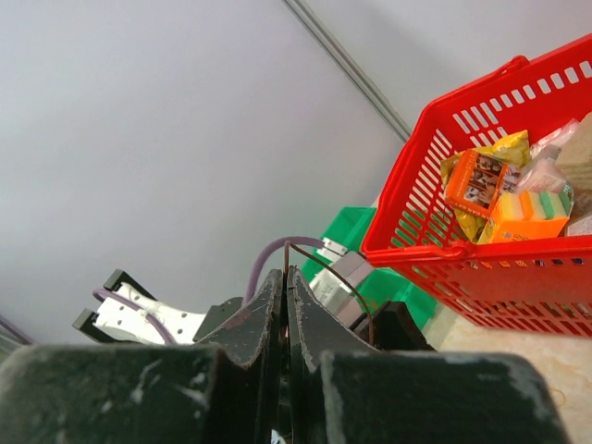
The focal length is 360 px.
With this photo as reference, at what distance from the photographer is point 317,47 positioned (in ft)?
3.130

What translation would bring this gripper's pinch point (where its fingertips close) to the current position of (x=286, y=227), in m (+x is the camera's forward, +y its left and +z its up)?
(0.834, 0.022, 0.015)

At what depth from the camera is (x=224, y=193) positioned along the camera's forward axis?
2.978 ft

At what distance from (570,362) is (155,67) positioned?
91.6cm

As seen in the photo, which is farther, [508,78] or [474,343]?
[474,343]

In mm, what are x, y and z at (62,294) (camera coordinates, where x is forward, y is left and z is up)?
(798, 519, -154)

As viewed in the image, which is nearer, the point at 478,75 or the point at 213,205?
the point at 478,75

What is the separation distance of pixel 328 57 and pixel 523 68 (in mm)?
587

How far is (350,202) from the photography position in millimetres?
1049

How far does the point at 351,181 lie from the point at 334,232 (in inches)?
7.58

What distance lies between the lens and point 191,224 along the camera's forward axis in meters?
0.886

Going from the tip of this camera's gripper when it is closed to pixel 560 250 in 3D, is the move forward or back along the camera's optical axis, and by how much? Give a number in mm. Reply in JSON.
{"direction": "forward", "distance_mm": 140}

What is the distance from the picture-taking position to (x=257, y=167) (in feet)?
3.060

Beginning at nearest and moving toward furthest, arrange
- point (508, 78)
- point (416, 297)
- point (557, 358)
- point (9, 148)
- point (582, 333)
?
point (582, 333) → point (557, 358) → point (508, 78) → point (416, 297) → point (9, 148)

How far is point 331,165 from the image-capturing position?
1013 mm

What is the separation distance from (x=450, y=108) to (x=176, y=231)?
64.6cm

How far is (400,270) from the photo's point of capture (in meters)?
0.473

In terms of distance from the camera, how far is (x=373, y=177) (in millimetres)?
1070

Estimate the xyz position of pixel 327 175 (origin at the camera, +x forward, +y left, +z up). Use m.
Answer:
(1.012, -0.089, 0.139)

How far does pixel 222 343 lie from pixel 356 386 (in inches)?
1.92

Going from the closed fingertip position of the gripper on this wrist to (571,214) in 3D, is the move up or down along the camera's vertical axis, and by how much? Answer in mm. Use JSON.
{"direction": "up", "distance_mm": 34}

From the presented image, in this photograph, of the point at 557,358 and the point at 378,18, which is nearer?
the point at 557,358

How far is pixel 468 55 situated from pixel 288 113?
433 mm

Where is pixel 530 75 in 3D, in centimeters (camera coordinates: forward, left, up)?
(48.0, -31.4, 20.1)

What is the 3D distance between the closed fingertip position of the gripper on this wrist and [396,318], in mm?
182

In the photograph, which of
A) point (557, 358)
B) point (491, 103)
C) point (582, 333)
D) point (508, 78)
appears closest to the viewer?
point (582, 333)

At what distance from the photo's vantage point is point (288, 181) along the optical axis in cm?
96.9
